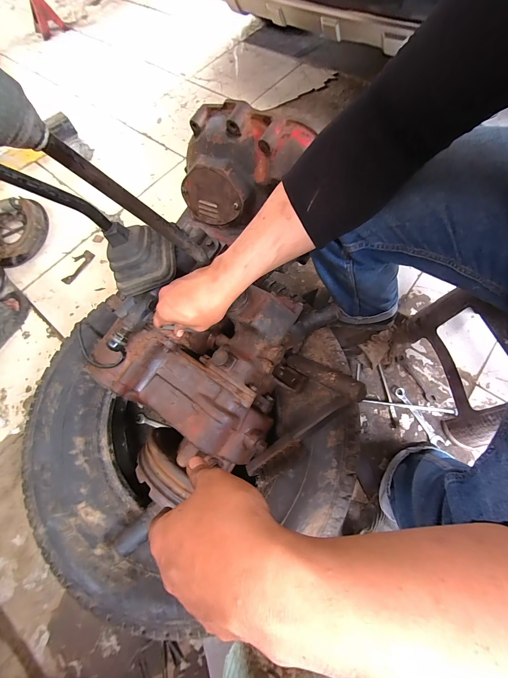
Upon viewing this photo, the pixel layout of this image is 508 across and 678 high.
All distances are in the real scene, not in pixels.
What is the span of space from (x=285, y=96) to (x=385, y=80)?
4.191 feet

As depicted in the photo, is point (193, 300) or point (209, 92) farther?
point (209, 92)

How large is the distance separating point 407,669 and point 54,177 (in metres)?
1.529

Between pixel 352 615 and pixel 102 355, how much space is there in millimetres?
504

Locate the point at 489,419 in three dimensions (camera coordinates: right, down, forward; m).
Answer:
(0.462, 0.159, 0.526)

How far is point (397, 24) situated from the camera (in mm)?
563

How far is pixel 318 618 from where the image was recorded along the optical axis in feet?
0.406

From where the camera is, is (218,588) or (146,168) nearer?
(218,588)

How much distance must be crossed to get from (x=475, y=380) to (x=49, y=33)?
106.18 inches

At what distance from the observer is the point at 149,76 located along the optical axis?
1355 mm

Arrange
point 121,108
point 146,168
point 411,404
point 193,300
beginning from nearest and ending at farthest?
point 193,300, point 411,404, point 146,168, point 121,108

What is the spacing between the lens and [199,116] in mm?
485

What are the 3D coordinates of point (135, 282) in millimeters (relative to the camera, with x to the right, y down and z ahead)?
(-193, -92, 437)

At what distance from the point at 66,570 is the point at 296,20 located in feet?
4.282

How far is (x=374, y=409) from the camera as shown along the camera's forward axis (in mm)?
683

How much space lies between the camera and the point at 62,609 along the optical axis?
550 mm

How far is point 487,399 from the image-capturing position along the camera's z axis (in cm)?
65.4

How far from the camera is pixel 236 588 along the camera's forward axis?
5.44 inches

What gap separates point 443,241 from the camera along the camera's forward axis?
360 millimetres

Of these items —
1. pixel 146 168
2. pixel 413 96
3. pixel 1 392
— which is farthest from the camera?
pixel 146 168

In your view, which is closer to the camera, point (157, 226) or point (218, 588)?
point (218, 588)

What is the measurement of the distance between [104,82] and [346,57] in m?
1.203

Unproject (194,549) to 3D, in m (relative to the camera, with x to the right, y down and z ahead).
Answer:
(-0.036, 0.127, 0.162)
